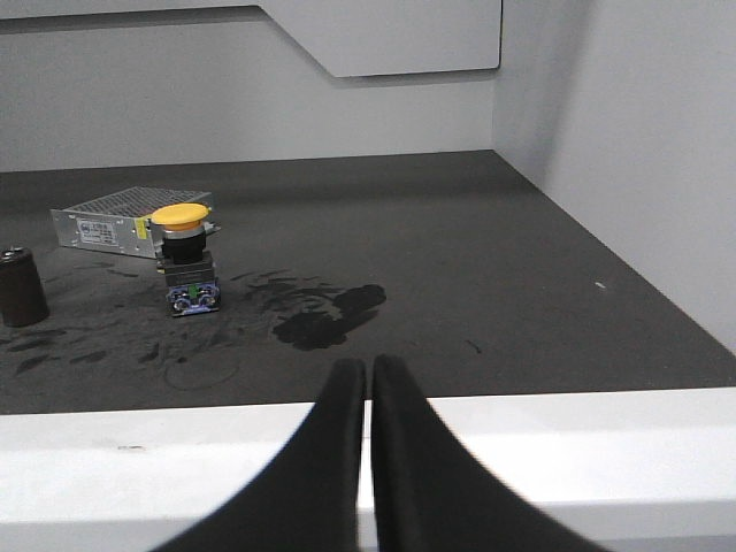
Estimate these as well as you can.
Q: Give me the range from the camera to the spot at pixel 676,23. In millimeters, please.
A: Somewhere near 399 mm.
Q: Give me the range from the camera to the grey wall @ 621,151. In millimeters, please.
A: Somewhere near 482 mm.
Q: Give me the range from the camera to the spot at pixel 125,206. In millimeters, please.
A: Somewhere near 573 mm.
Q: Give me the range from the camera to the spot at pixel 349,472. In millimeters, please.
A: Somewhere near 76 mm.
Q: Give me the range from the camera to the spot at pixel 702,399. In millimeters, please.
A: Somewhere near 260 mm.
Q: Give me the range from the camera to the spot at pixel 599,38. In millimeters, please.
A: Somewhere near 522 mm.
